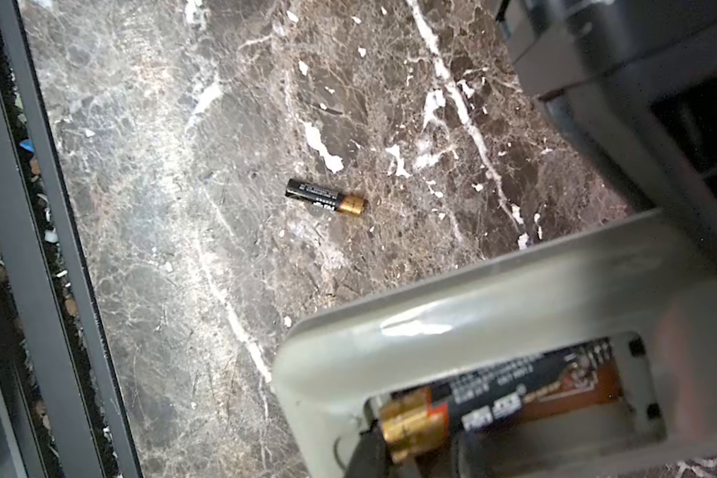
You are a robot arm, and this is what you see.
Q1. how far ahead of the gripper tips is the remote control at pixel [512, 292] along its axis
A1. About 12 mm.

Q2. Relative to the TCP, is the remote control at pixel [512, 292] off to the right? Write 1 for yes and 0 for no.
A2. 1

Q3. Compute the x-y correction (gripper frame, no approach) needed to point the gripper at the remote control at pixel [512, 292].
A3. Right 20 mm; up 29 mm.

